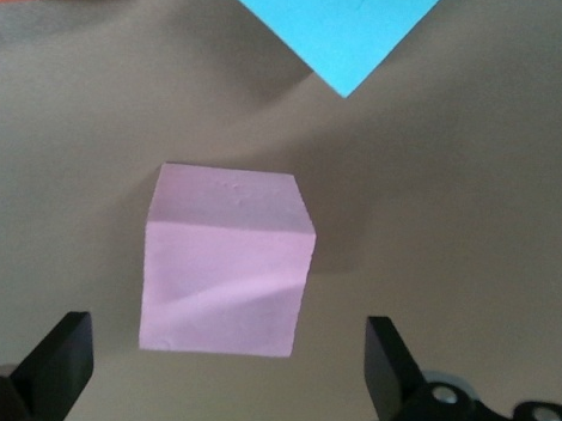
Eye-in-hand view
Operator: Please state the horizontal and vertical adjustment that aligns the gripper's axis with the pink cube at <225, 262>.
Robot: left by 0.2 centimetres, then up by 2.4 centimetres
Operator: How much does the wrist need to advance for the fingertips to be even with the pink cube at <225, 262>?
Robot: 1.3 centimetres
